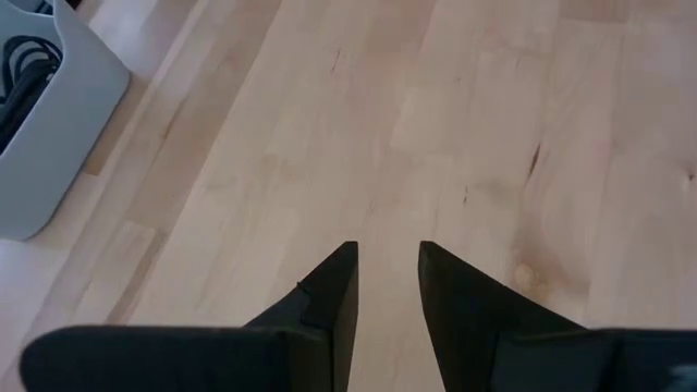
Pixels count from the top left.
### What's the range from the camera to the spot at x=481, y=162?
240 millimeters

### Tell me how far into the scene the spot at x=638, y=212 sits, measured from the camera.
210 millimeters

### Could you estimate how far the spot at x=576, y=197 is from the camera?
220 millimeters

